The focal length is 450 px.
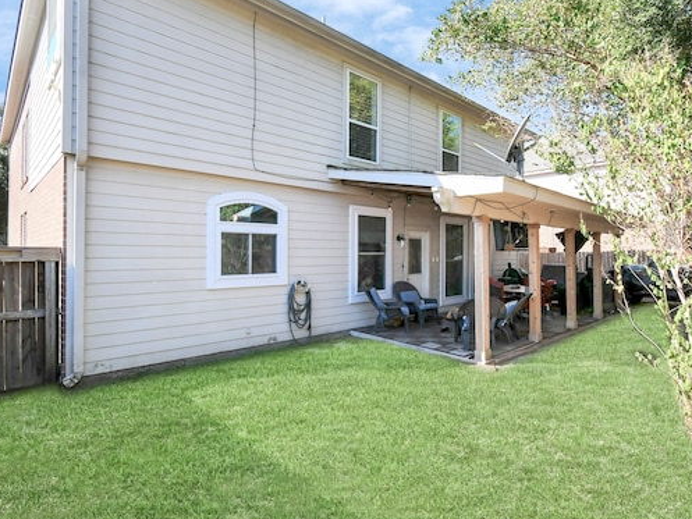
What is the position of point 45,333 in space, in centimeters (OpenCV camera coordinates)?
(-345, 84, 550)

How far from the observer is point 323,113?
25.3 ft

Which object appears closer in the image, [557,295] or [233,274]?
[233,274]

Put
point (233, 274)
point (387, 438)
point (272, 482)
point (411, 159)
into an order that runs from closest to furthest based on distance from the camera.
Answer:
point (272, 482) → point (387, 438) → point (233, 274) → point (411, 159)

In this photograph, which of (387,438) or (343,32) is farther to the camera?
(343,32)

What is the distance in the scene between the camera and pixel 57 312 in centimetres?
557

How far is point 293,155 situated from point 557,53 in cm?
559

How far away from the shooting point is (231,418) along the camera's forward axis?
426 cm

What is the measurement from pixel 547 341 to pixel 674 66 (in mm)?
4378

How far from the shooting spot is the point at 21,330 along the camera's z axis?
5372mm

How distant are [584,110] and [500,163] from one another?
411 centimetres

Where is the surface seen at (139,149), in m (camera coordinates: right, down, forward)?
(-2.53, -1.37, 5.72)

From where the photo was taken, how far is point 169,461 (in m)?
3.45

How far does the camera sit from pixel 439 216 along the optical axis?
395 inches

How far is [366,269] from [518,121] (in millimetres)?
5505

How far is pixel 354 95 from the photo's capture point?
27.2 ft

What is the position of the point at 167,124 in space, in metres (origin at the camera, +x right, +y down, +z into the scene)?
(-2.30, -1.76, 5.98)

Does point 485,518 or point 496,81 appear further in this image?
point 496,81

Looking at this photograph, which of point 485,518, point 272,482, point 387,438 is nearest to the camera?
point 485,518

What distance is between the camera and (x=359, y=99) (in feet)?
27.5

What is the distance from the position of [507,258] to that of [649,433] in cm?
1101

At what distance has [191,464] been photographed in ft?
11.1

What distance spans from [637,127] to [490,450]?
313 centimetres
